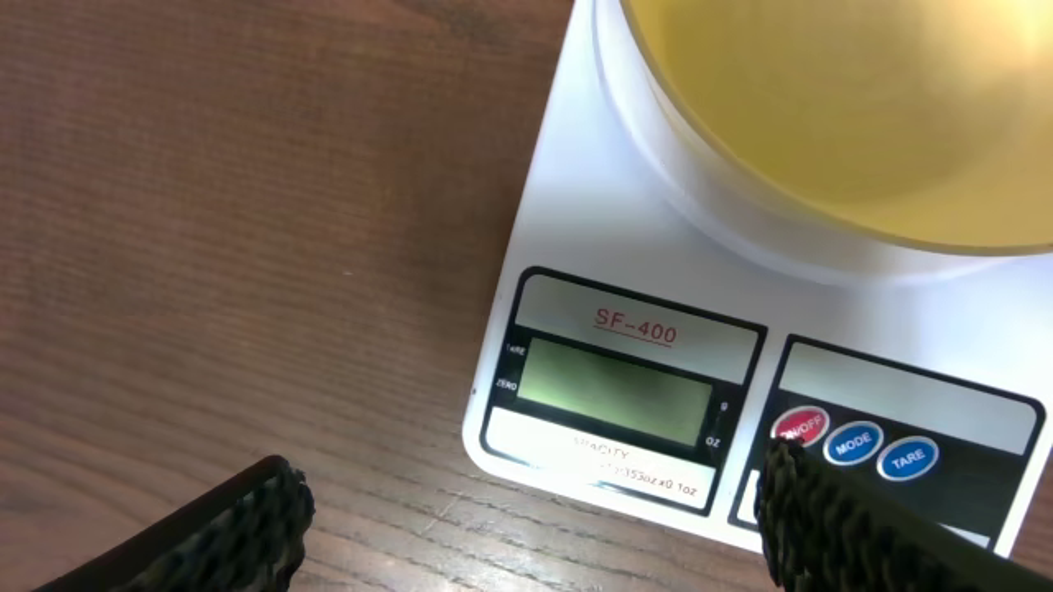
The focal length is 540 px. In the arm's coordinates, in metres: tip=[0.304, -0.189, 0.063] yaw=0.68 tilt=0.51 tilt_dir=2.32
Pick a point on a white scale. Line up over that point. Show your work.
White scale: at (575, 247)
Going straight down, the gripper lands at: (534, 427)
Error right in the picture ~ 0.011 m
Error up in the picture ~ 0.050 m
Picture right, in the arm's axes = (cos(yaw), sin(yaw)) = (cos(0.68), sin(0.68)) = (0.778, 0.629)
Picture up, in the arm's axes = (-sin(yaw), cos(yaw)) = (-0.629, 0.778)
Move = error right * picture right + error up * picture up = 0.011 * (0.778, 0.629) + 0.050 * (-0.629, 0.778) = (-0.023, 0.046) m
Goal = tip + move = (0.304, -0.189) + (-0.023, 0.046) = (0.281, -0.143) m
Length of the move = sqrt((-0.023)**2 + 0.046**2) = 0.051 m
Lined up to begin with (within 0.02 m)? 0.051 >= 0.02, so no
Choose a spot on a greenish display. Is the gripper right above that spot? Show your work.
Greenish display: at (617, 387)
Going straight down, the gripper lands at: (534, 427)
Error right in the picture ~ 0.023 m
Error up in the picture ~ 0.012 m
Picture right, in the arm's axes = (cos(yaw), sin(yaw)) = (cos(0.68), sin(0.68)) = (0.778, 0.629)
Picture up, in the arm's axes = (-sin(yaw), cos(yaw)) = (-0.629, 0.778)
Move = error right * picture right + error up * picture up = 0.023 * (0.778, 0.629) + 0.012 * (-0.629, 0.778) = (0.010, 0.024) m
Goal = tip + move = (0.304, -0.189) + (0.010, 0.024) = (0.314, -0.165) m
Length of the move = sqrt(0.010**2 + 0.024**2) = 0.026 m
Lined up (within 0.02 m)? 0.026 >= 0.02, so no
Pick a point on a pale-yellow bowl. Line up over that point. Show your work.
Pale-yellow bowl: at (823, 114)
Going straight down, the gripper lands at: (534, 427)
Error right in the picture ~ 0.070 m
Error up in the picture ~ 0.081 m
Picture right, in the arm's axes = (cos(yaw), sin(yaw)) = (cos(0.68), sin(0.68)) = (0.778, 0.629)
Picture up, in the arm's axes = (-sin(yaw), cos(yaw)) = (-0.629, 0.778)
Move = error right * picture right + error up * picture up = 0.070 * (0.778, 0.629) + 0.081 * (-0.629, 0.778) = (0.004, 0.107) m
Goal = tip + move = (0.304, -0.189) + (0.004, 0.107) = (0.308, -0.082) m
Length of the move = sqrt(0.004**2 + 0.107**2) = 0.107 m
Lined up to begin with (within 0.02 m)? 0.107 >= 0.02, so no
